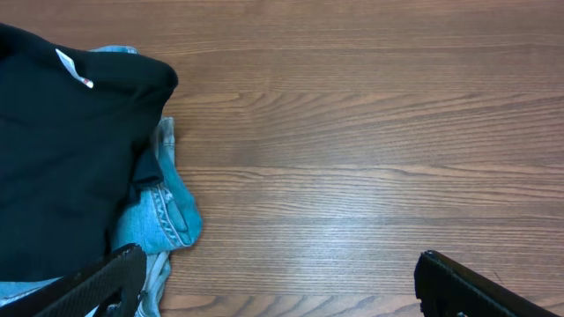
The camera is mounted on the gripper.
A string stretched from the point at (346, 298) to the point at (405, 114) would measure 27.0 centimetres.
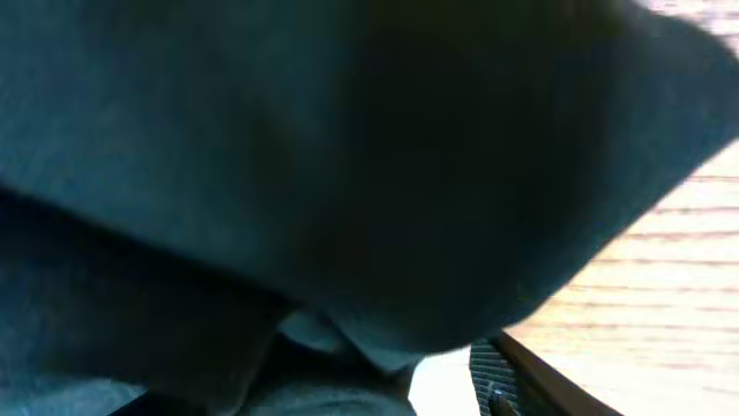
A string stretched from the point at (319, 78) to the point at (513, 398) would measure 8.6 centimetres.
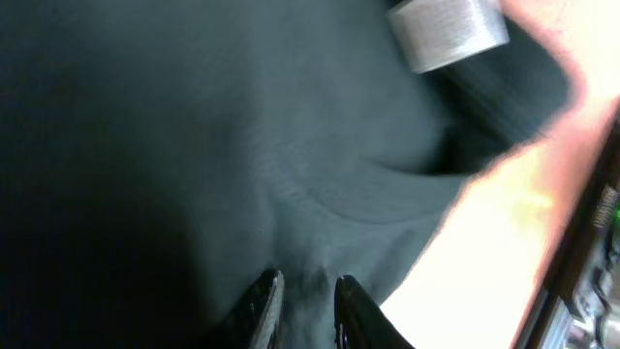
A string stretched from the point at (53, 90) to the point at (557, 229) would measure 39.3 centimetres.
